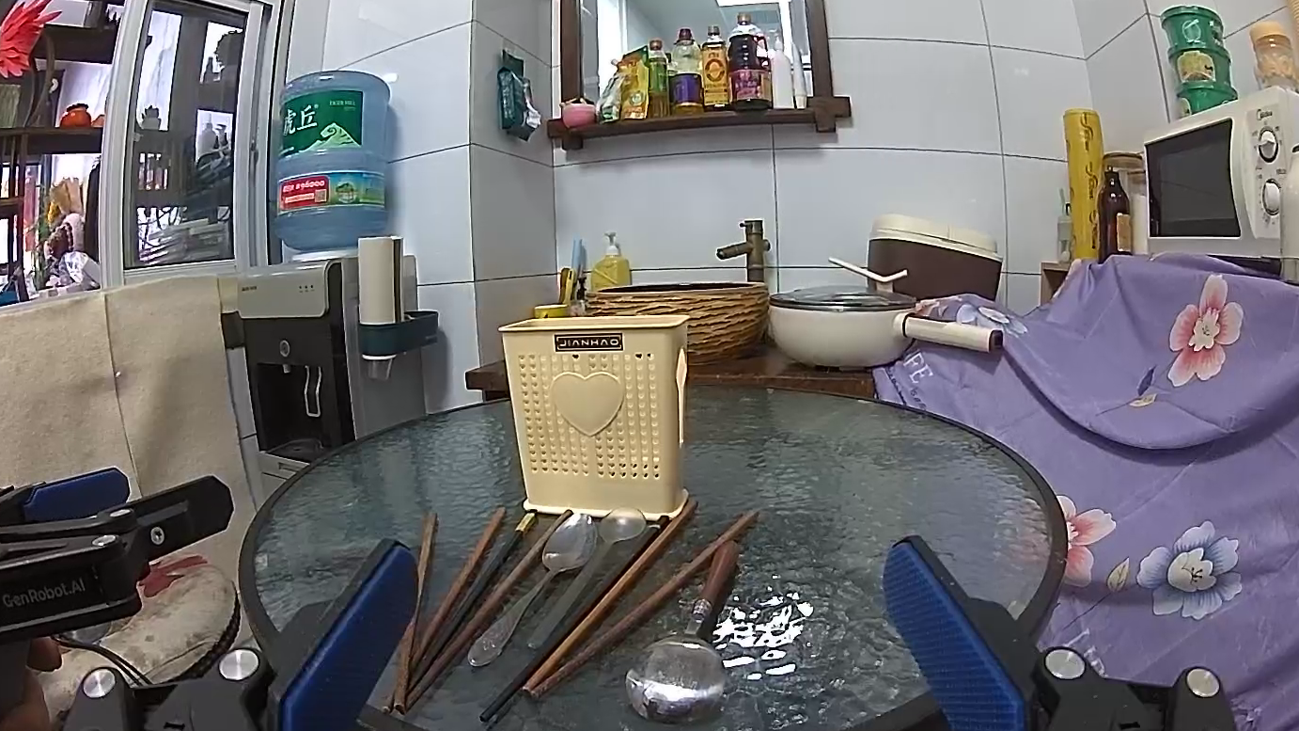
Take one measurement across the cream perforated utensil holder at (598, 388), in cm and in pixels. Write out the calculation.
Real size ≈ 13.5 cm
Edge pixels: (516, 420), (683, 416)
Apparent size = √((683 - 516)² + (420 - 416)²) = 167 px
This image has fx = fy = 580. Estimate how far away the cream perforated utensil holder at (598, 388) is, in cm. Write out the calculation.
Distance from the camera = focal length · real size / apparent size = 580 · 13.5 / 167 = 46.9 cm
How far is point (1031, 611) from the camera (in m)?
0.27
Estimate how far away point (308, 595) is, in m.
0.33
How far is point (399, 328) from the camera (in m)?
1.05
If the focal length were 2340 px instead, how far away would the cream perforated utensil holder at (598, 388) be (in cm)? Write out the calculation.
Distance from the camera = focal length · real size / apparent size = 2340 · 13.5 / 167 = 189.2 cm
